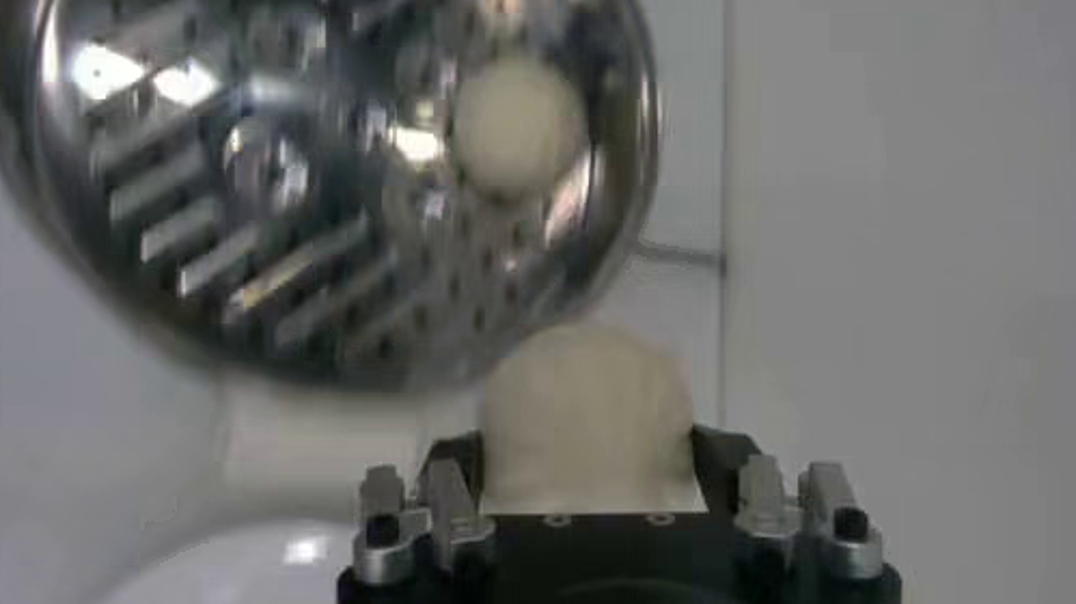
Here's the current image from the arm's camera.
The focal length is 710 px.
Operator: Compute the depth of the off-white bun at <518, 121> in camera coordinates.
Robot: 0.382m
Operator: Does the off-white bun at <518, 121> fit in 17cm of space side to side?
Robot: yep
